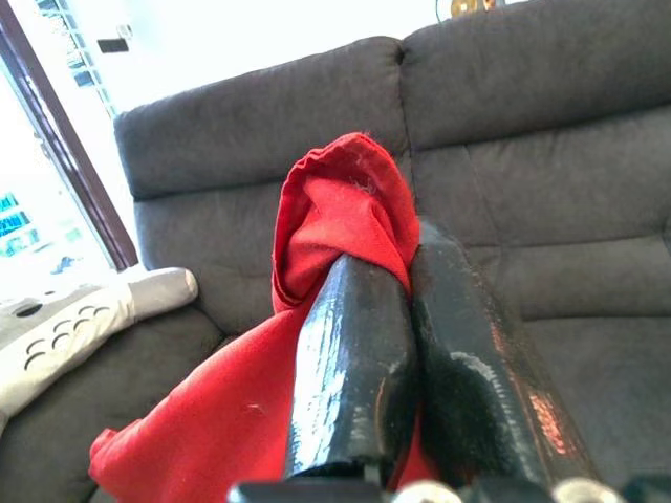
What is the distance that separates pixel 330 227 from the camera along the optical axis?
75 millimetres

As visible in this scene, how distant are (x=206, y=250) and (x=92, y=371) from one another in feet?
1.009

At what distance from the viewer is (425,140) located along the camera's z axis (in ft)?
2.522

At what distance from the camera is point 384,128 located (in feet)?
2.556

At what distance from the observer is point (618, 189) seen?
649 mm

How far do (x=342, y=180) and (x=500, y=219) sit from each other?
2.303 ft

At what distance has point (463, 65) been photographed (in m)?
0.690

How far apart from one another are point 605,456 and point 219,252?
28.75 inches

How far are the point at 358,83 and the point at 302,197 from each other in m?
0.739

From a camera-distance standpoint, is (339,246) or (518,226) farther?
(518,226)

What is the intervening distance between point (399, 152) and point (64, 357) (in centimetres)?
67.6

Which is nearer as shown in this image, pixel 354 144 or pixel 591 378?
pixel 354 144

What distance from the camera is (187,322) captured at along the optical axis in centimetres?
90.8

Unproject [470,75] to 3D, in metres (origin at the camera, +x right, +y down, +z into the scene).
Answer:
(0.217, -0.274, 0.689)

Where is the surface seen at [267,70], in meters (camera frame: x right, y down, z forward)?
(-0.134, -0.342, 0.836)

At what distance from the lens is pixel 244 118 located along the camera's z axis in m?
0.838

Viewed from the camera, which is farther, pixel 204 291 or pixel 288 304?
pixel 204 291

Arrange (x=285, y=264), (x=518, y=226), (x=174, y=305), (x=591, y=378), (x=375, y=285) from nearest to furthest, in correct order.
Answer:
(x=375, y=285)
(x=285, y=264)
(x=591, y=378)
(x=518, y=226)
(x=174, y=305)

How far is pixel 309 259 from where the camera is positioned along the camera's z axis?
82 mm

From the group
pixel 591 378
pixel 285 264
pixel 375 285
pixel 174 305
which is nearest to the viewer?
pixel 375 285

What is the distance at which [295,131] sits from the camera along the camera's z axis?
32.12 inches

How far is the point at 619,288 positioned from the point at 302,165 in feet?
2.428

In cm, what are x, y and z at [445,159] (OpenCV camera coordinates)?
(19.4, -15.2, 76.0)
